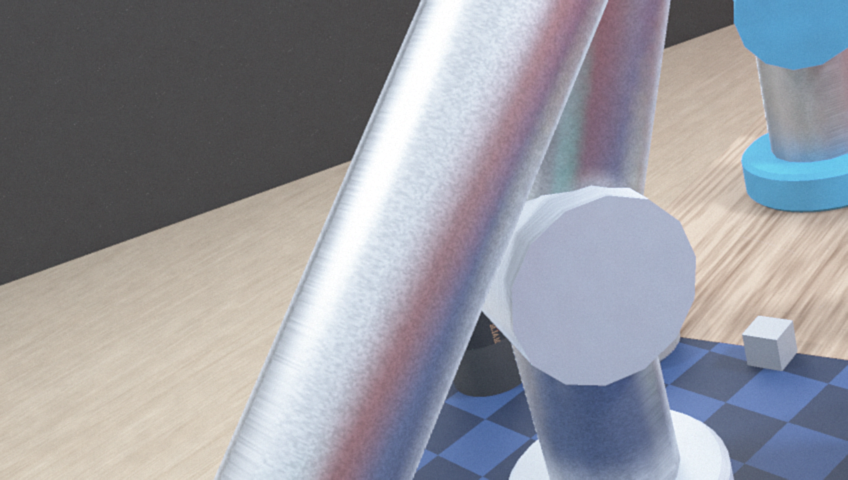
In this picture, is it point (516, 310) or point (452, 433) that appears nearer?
point (516, 310)

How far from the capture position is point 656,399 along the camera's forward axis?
1.820ft

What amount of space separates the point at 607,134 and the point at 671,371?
0.29m

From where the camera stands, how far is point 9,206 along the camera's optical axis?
13.517 ft

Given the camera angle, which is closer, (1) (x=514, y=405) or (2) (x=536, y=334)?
(2) (x=536, y=334)

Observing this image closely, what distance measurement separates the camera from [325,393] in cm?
40.0

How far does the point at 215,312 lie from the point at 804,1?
2796 mm

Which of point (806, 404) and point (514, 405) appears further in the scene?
point (514, 405)

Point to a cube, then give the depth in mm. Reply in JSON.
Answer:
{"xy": [770, 343], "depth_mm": 690}

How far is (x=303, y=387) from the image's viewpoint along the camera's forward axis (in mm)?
404

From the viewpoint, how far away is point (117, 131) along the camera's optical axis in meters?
4.13

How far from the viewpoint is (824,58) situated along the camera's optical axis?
825mm

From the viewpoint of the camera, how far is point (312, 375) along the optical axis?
1.325 ft

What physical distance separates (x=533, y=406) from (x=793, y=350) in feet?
0.77

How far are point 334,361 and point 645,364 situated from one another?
0.18 metres

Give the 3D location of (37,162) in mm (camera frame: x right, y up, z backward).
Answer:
(-1474, 296, -4092)

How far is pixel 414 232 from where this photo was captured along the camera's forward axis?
1.340 ft

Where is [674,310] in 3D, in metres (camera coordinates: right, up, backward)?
(0.120, -0.034, -0.513)
